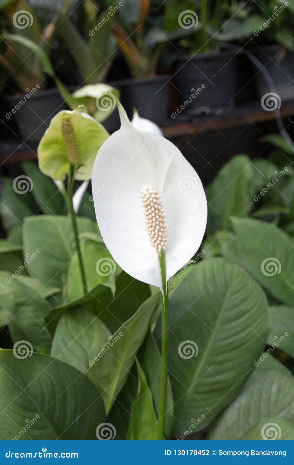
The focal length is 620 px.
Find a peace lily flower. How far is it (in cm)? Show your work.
Location: (157, 207)
Edge pixels: (118, 102), (161, 290)
Size in pixels = √((161 − 118)² + (290 − 102)²) = 193 px
Actual size ≈ 14.4 cm
Depth = focal length × actual size / size in pixels = 620 × 14.4 / 193 = 46.3 cm
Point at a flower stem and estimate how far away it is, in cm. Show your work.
Location: (163, 346)
Edge pixels: (161, 440), (163, 250)
Size in pixels = √((163 − 161)² + (440 − 250)²) = 190 px
Actual size ≈ 14.9 cm
Depth = focal length × actual size / size in pixels = 620 × 14.9 / 190 = 48.6 cm
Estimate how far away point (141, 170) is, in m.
0.47
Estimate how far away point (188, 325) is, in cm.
59.7
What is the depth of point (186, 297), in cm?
59.8
